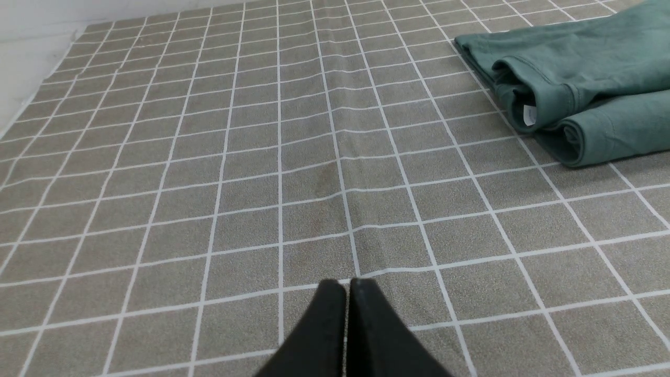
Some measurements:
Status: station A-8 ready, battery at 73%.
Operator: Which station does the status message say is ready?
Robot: Station A-8.
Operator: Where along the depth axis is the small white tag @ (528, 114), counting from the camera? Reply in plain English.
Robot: Judging by eye, the small white tag @ (528, 114) is 35.3 centimetres from the camera.
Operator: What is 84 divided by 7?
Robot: It is 12.
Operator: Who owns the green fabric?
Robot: The photo doesn't show who owns it, so I can't tell.
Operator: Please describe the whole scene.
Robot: A dark grey surface with a grid of pale lines fills most of the view. A folded piece of green fabric lies toward the upper right, and the dark tips of a gripper show at the bottom. A pale area is visible beyond the surface at the upper left.
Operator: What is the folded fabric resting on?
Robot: A grid-patterned surface.
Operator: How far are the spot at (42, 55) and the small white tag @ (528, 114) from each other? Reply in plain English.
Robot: As the crow flies, the spot at (42, 55) to the small white tag @ (528, 114) is 58.3 centimetres.
